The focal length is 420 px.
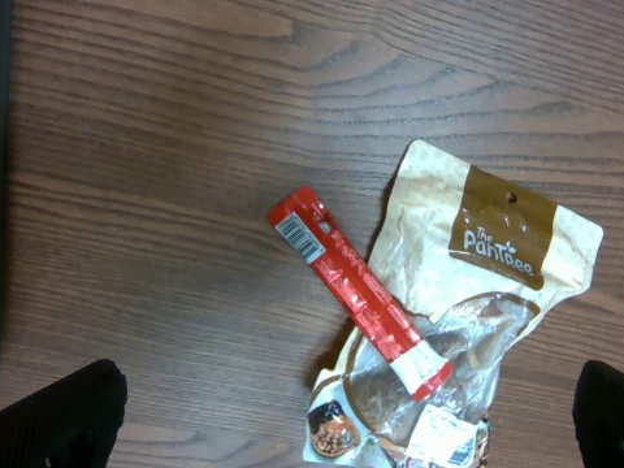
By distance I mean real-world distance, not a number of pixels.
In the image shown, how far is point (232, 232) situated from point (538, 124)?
214mm

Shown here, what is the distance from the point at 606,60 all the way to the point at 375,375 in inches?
10.15

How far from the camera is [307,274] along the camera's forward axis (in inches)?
11.29

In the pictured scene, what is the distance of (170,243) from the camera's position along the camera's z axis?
279mm

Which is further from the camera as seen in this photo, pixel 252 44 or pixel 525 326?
pixel 525 326

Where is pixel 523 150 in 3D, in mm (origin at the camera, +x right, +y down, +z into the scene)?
(141, -56, 272)

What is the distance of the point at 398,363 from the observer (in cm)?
27.1

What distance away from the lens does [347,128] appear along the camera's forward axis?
0.265 metres

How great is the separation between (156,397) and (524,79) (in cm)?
33.0

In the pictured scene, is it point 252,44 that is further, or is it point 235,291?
point 235,291

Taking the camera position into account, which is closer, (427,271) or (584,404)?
(584,404)

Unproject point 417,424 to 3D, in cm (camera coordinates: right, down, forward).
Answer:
(7.2, 12.9, 28.0)

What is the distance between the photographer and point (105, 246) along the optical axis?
27.8 centimetres

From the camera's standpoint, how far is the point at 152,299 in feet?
0.943

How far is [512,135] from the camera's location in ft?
0.884

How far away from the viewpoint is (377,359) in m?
0.280

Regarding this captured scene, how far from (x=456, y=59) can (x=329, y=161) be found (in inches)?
4.04

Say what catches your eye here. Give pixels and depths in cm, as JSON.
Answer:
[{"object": "brown pouch", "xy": [498, 261], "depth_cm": 26.1}, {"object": "red stick packet", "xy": [355, 293], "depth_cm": 27.1}]
